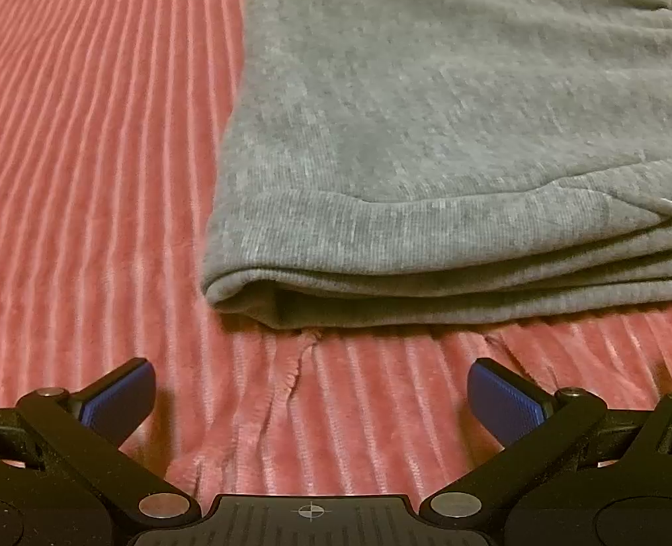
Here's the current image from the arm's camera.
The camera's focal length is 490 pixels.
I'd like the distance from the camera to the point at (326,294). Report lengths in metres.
Around 0.188 m.
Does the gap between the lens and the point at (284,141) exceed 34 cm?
No.
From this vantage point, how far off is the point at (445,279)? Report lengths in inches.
Around 7.5 in.
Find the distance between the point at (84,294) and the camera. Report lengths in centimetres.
Around 19.6 cm.
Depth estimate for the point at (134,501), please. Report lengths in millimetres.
Around 63 mm.
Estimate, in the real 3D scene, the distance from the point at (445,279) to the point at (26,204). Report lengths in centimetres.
Around 21.0 cm.
